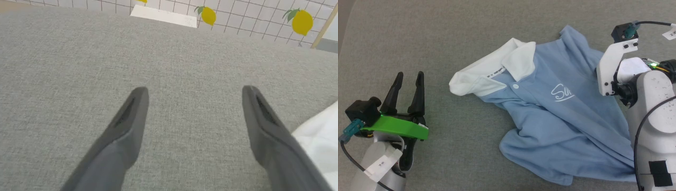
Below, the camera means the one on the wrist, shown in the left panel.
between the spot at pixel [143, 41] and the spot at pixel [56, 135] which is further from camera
the spot at pixel [143, 41]
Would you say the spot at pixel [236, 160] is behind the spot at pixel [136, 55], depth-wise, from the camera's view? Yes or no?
no
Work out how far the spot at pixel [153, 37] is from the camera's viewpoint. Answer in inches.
11.1 in
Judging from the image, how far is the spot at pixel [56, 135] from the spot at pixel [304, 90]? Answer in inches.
9.1 in
